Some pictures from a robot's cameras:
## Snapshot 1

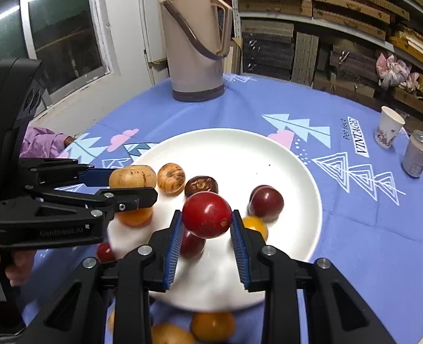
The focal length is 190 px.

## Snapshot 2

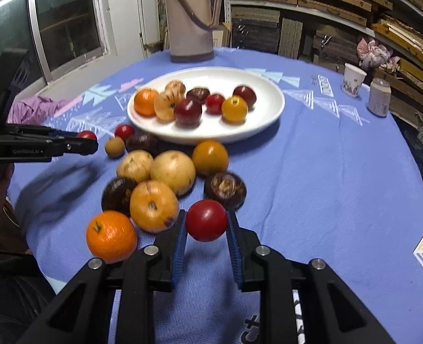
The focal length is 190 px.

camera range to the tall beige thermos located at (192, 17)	406 mm
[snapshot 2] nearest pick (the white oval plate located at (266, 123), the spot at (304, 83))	The white oval plate located at (266, 123)
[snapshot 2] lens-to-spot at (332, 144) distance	242 mm
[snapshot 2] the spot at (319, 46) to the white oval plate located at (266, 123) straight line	1350 mm
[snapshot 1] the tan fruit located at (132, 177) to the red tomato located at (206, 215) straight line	81 mm
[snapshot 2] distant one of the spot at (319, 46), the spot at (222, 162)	The spot at (319, 46)
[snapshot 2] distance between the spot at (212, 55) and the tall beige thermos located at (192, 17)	175 mm
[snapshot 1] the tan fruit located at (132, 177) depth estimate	148 mm
